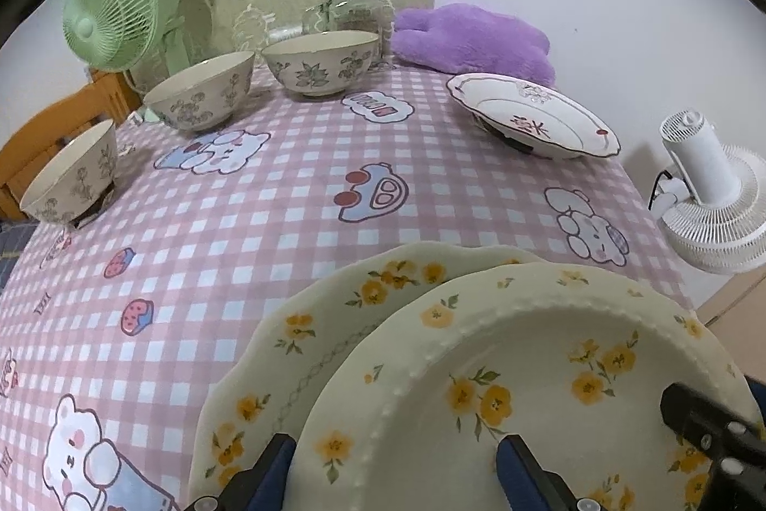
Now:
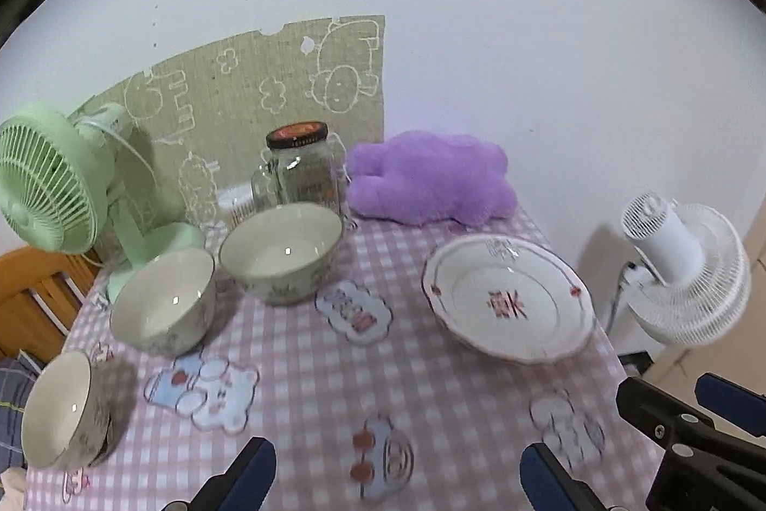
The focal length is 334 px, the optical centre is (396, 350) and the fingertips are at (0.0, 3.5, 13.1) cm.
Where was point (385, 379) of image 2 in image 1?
[393, 143]
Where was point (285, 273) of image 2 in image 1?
[317, 51]
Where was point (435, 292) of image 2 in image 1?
[458, 90]
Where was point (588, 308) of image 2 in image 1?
[613, 143]
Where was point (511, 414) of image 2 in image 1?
[523, 188]
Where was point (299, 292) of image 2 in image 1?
[328, 77]
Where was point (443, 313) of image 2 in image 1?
[463, 99]
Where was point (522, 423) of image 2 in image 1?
[535, 198]
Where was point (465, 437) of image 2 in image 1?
[469, 191]
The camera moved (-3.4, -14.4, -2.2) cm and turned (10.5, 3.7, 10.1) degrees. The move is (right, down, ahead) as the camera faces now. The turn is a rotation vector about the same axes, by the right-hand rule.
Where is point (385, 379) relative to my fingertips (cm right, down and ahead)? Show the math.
Match in image 1: (393, 143)
Lens distortion: too large to triangulate
Depth ~ 28.1 cm
Right of the camera = (x - centre x) * depth / focal length = (385 - 396) * 28.1 / 334 = -0.9 cm
Down from the camera = (y - centre y) * depth / focal length = (379 - 350) * 28.1 / 334 = 2.4 cm
From the fingertips = (right, down, depth) - fingertips = (-0.9, 2.4, 28.1) - (0.0, 3.5, 13.1) = (-0.9, -1.1, 15.0) cm
Between the fingers? no
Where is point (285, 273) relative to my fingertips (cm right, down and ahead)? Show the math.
Match in image 1: (317, 51)
Lens distortion: too large to triangulate
Depth ~ 25.9 cm
Right of the camera ~ -9.1 cm
Down from the camera ~ -6.3 cm
From the fingertips = (right, down, depth) - fingertips = (-9.1, -6.3, 25.9) - (0.0, 3.5, 13.1) = (-9.1, -9.8, 12.8) cm
Between the fingers? no
